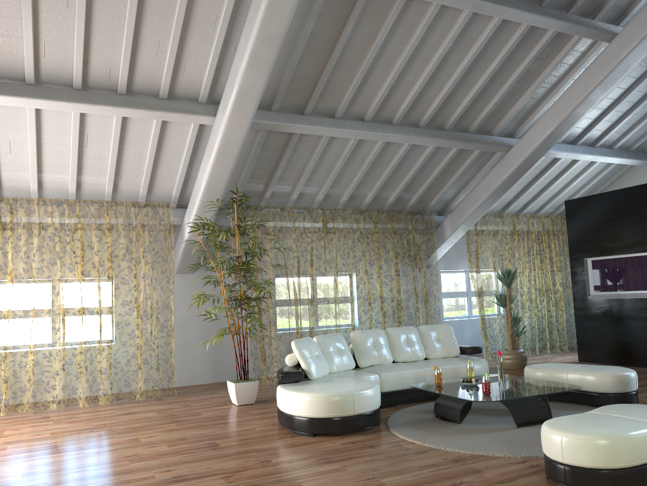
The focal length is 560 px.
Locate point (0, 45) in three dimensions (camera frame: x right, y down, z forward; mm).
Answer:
(-2987, -1822, 5188)

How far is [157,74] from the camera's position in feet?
19.3

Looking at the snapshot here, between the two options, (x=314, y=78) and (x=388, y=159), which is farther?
(x=388, y=159)

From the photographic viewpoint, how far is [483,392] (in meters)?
4.77

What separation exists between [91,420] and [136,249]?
721cm

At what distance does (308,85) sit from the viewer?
21.4 feet

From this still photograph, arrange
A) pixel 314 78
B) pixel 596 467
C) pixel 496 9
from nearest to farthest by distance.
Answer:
pixel 596 467 < pixel 496 9 < pixel 314 78

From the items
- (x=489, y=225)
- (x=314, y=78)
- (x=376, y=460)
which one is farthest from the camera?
(x=489, y=225)

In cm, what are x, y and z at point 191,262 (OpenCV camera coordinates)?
(-193, 29, 818)

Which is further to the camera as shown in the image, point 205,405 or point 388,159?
point 388,159

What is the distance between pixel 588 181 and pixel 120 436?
28.9ft

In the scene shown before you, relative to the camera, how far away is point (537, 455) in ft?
13.0

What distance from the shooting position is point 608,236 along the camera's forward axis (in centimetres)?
849

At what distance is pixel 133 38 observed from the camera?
545cm

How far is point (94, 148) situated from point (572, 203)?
23.6ft

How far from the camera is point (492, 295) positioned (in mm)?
15450

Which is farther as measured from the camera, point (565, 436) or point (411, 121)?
point (411, 121)

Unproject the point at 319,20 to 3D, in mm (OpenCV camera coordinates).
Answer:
(-42, -2291, 5781)

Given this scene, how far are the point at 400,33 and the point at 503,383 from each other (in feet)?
12.6

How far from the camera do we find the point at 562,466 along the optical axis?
10.8ft

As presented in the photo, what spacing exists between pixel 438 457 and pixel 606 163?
298 inches

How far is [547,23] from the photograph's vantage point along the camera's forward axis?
244 inches

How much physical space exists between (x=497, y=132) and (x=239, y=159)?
12.2 ft
